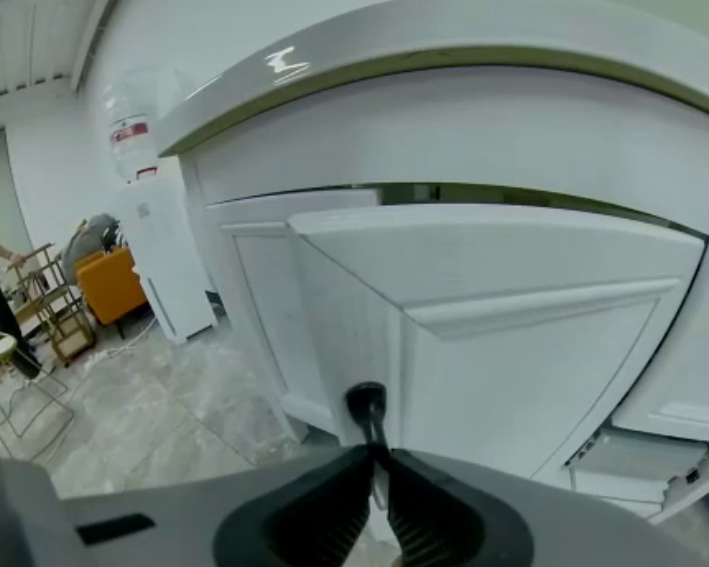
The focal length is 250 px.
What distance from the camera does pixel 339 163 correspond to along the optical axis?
9.33 inches

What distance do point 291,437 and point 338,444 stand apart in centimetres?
14.1

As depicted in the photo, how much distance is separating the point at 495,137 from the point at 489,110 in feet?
0.07

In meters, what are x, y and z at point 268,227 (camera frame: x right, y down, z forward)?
(-0.111, -0.074, 0.323)

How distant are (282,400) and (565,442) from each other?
1.841 ft

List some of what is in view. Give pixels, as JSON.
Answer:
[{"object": "cabinet door", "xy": [517, 329]}]

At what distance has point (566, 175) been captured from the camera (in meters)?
0.14

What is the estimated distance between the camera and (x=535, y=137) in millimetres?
145

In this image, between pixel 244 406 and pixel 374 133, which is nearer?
pixel 374 133

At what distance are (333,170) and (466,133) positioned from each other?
126 mm

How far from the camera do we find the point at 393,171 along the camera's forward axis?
21.4cm

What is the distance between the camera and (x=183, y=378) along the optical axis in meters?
0.97

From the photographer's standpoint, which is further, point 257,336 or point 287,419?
point 287,419

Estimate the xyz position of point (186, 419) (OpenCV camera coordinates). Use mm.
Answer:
(-646, 476, 758)

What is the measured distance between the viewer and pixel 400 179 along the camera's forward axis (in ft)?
0.70

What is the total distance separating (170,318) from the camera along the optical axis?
1184mm

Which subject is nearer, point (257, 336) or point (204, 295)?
point (257, 336)

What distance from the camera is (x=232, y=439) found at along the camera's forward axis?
0.67m
